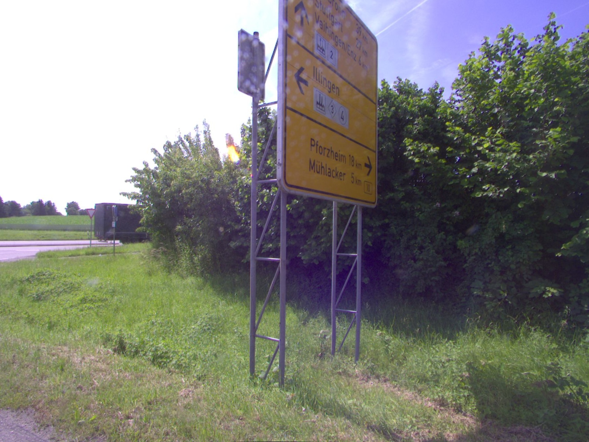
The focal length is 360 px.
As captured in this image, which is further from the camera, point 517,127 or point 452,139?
point 452,139

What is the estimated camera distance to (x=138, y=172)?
14.8m

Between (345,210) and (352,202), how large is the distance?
251cm

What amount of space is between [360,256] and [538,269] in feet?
9.83

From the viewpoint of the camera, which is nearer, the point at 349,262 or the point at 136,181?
the point at 349,262

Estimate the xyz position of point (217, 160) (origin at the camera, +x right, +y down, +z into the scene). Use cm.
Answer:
(-230, -173, 1072)

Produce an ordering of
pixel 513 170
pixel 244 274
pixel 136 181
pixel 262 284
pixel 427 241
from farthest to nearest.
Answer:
pixel 136 181 > pixel 244 274 > pixel 262 284 > pixel 427 241 > pixel 513 170

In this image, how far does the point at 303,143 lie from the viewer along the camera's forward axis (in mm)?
3931

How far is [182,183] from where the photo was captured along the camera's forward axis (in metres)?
10.3

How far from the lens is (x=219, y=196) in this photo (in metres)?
10.5

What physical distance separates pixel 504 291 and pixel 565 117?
2.83 m

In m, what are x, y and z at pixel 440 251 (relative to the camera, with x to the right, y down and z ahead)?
(2.90, 0.58, 7.36)

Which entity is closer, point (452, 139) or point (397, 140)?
point (452, 139)

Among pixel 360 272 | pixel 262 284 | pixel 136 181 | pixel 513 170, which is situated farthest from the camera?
pixel 136 181

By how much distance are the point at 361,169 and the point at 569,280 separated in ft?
15.0

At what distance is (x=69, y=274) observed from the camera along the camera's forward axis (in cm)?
1097

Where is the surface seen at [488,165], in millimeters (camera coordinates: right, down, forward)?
(3325, -917, 6436)

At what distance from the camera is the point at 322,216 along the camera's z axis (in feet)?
25.9

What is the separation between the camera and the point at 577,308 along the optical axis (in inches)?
227

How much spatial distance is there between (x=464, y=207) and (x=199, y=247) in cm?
881

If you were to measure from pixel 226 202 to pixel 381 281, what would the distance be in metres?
4.94

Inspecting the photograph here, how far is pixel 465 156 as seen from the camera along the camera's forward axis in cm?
712

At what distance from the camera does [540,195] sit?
233 inches
